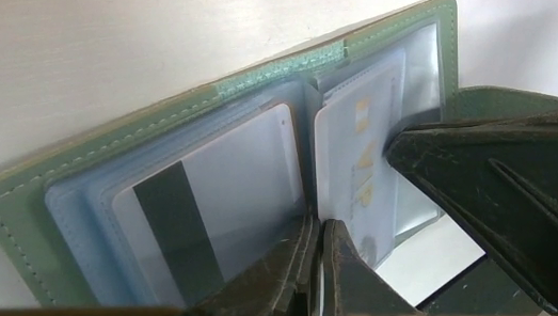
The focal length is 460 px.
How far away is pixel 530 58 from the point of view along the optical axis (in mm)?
222

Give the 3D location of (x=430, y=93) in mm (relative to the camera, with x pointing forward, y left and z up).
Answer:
(181, -61, 26)

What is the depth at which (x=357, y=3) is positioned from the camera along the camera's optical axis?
0.14 m

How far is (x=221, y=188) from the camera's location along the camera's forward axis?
0.14 meters

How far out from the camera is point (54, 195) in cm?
11.3

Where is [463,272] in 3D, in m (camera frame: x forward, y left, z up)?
(0.272, -0.114, -0.071)

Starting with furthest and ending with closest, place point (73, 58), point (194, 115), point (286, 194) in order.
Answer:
point (286, 194)
point (194, 115)
point (73, 58)

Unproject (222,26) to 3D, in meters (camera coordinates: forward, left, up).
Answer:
(0.122, 0.014, 0.033)

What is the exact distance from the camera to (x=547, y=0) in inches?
8.36

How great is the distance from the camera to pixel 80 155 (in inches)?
4.44

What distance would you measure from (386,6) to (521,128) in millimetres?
59

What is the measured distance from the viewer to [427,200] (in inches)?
8.34

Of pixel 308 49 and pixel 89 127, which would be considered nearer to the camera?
pixel 89 127

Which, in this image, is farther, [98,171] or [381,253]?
[381,253]

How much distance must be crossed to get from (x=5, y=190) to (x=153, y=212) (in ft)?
0.11

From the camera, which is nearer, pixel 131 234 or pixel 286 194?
pixel 131 234

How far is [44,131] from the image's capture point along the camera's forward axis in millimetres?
107

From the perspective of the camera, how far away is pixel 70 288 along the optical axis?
12.3 cm

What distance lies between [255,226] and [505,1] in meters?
0.14

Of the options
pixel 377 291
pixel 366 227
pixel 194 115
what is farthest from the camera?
pixel 366 227

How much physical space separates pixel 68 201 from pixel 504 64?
0.19 meters

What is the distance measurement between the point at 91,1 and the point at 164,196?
51 millimetres
